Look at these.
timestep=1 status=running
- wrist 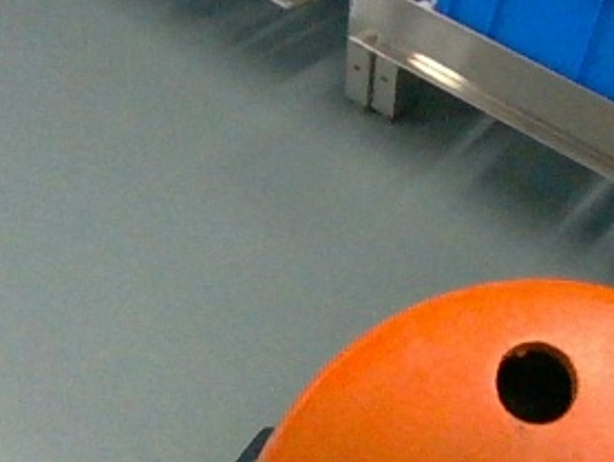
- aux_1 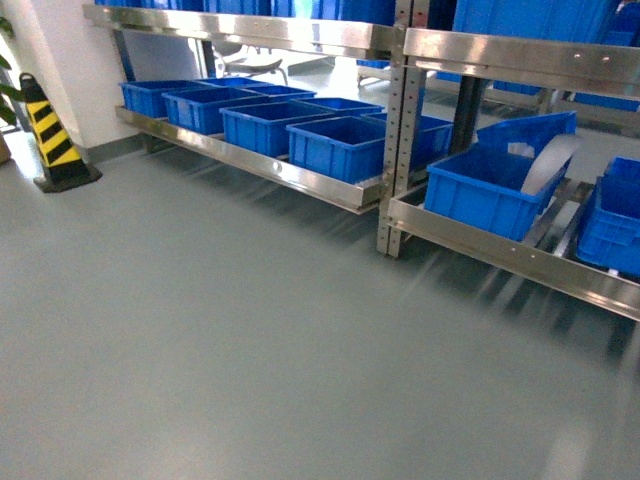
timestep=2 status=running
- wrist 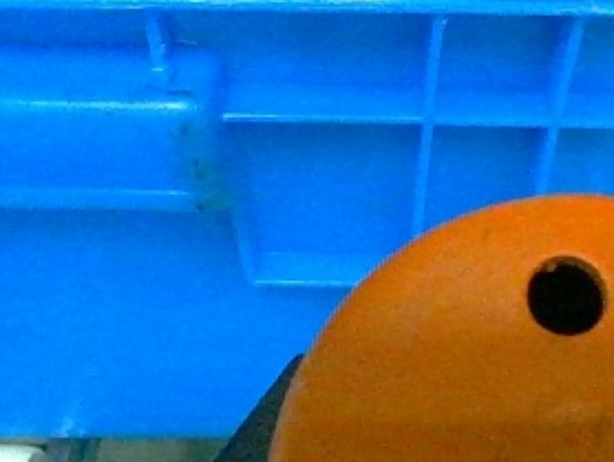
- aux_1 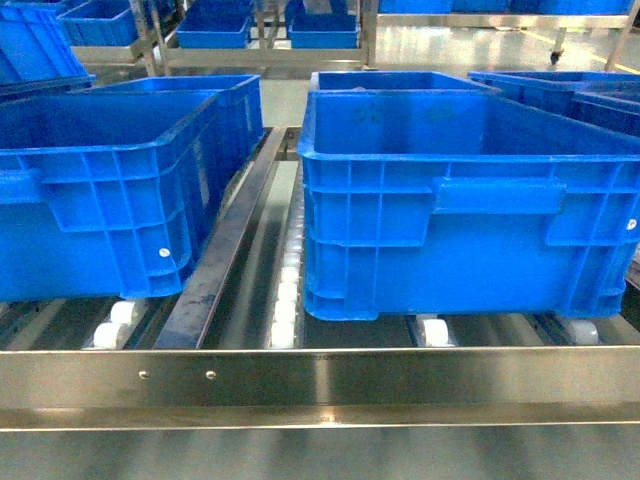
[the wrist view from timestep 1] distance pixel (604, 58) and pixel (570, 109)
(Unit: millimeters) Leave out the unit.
80
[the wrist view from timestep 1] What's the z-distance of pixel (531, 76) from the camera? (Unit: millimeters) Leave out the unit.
1124
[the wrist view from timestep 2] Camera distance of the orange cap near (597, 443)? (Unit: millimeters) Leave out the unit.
61
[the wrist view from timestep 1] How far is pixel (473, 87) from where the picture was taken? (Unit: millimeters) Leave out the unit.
1201
